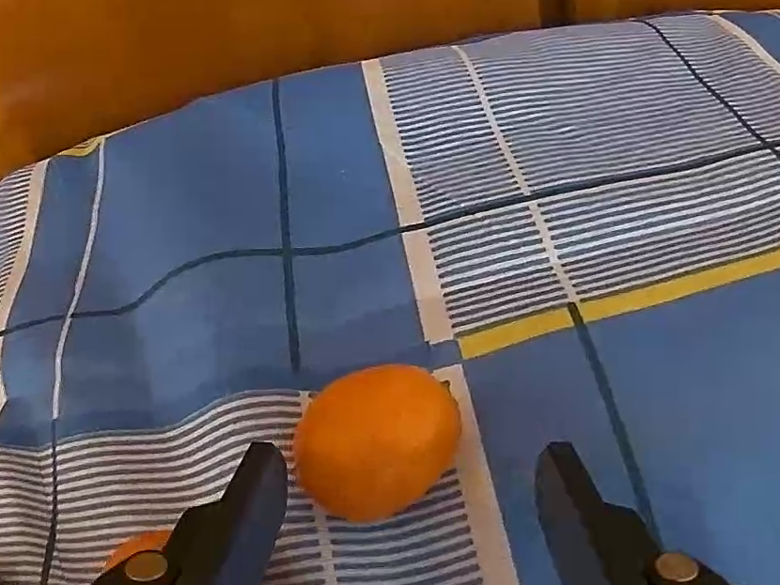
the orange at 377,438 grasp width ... 4 cm
